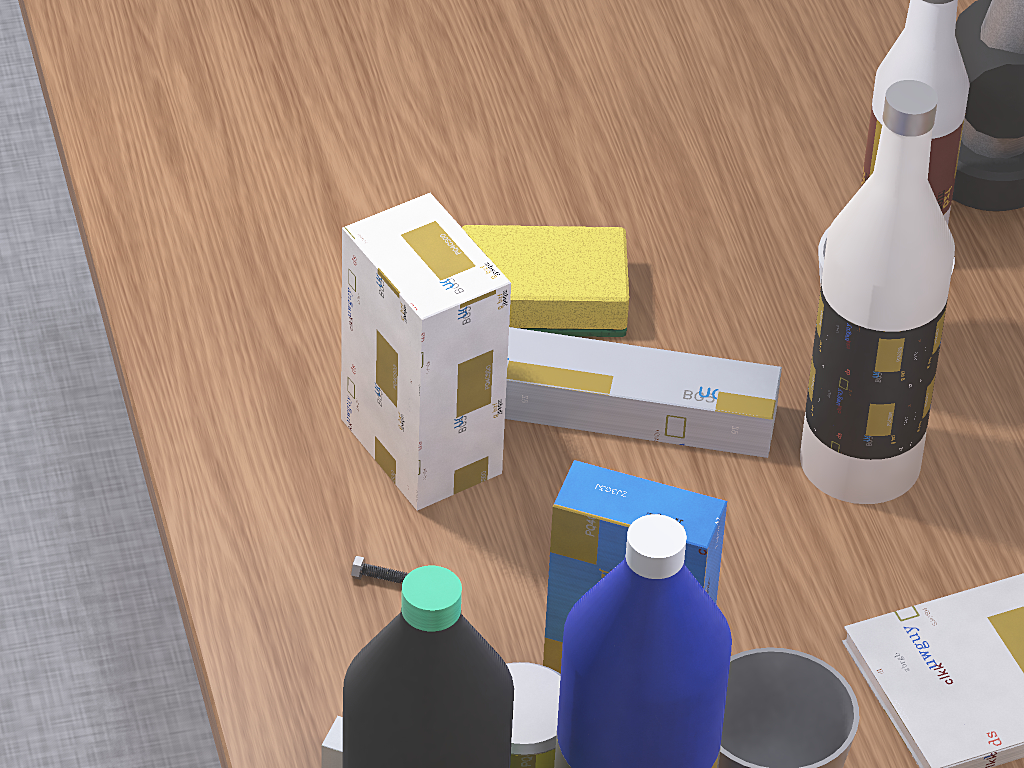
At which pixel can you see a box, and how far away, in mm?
[641, 392], 2458 mm

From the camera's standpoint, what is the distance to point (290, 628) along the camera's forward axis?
2.359 m

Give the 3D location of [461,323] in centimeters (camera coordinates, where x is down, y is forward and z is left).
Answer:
(-3.6, 233.5, 3.0)

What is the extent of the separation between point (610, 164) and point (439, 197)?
0.121m

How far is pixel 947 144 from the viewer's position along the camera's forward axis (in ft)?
8.290

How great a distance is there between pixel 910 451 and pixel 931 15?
0.900 feet

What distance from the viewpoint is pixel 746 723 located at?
2256 mm

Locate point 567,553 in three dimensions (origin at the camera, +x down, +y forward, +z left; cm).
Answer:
(9.5, 221.6, -3.1)

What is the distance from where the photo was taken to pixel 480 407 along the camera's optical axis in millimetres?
2398

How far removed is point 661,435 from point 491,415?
0.125 meters

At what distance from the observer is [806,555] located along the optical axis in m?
2.415

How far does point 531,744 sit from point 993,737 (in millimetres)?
312

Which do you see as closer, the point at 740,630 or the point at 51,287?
the point at 740,630

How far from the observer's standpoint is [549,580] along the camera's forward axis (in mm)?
2236

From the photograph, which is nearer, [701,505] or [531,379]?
[701,505]

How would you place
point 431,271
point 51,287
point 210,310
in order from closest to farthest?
point 431,271 < point 210,310 < point 51,287

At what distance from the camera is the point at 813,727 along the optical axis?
2.247 meters

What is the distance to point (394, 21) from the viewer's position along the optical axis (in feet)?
9.047
